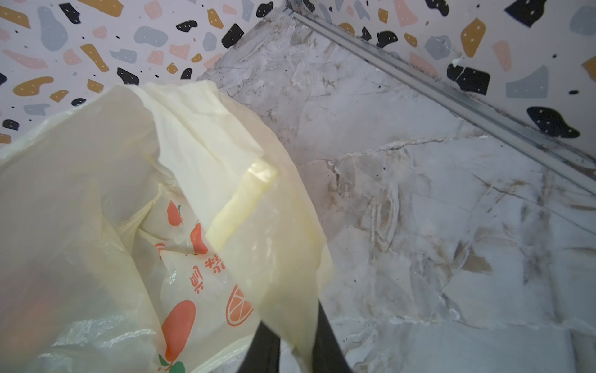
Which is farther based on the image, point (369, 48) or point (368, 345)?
point (369, 48)

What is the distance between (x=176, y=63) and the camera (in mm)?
489

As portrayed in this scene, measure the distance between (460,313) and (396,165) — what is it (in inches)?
5.69

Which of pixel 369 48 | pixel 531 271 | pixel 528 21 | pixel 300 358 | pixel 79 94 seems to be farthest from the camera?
pixel 79 94

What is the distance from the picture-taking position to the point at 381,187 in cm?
24.5

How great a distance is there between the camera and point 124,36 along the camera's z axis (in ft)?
1.376

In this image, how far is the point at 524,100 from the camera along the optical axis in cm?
24.3

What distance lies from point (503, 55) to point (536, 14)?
0.043m

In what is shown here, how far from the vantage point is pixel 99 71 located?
1.422ft

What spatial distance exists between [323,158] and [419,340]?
207 mm

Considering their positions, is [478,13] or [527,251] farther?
[478,13]

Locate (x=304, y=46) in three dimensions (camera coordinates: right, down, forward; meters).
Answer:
(0.022, -0.247, 0.398)

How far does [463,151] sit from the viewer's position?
22.6cm

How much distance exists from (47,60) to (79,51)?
54mm

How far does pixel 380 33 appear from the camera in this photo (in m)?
0.365

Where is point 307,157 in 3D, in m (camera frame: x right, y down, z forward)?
(0.020, -0.037, 0.300)

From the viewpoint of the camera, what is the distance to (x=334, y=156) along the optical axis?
0.284 metres

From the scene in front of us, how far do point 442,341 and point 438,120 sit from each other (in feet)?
0.700

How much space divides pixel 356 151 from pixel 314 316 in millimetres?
231

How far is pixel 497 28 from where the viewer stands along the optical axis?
0.225 metres

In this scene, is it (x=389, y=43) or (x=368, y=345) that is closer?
(x=368, y=345)

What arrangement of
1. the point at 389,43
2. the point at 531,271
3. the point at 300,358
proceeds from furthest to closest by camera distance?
the point at 389,43 → the point at 531,271 → the point at 300,358

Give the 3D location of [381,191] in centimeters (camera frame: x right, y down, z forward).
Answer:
(10.3, 0.6, 24.4)
